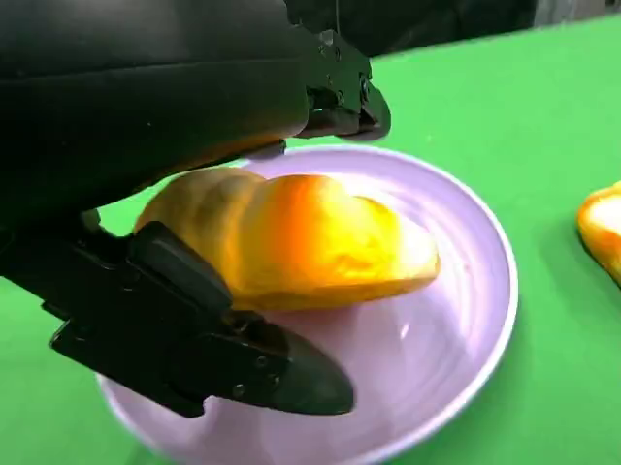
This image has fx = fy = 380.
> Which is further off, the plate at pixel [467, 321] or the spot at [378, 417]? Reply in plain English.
Measured from the camera, the farther of the plate at pixel [467, 321] and the spot at [378, 417] is the plate at pixel [467, 321].
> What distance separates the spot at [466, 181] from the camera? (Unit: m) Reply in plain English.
The spot at [466, 181] has a depth from the camera of 0.270 m.
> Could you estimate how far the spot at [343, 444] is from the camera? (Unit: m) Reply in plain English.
In this image, the depth of the spot at [343, 444] is roughly 0.146 m.
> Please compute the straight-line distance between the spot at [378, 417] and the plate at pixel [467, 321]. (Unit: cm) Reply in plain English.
The plate at pixel [467, 321] lies at a distance from the spot at [378, 417] of about 6.0 cm.
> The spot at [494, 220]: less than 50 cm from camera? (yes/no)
Yes.
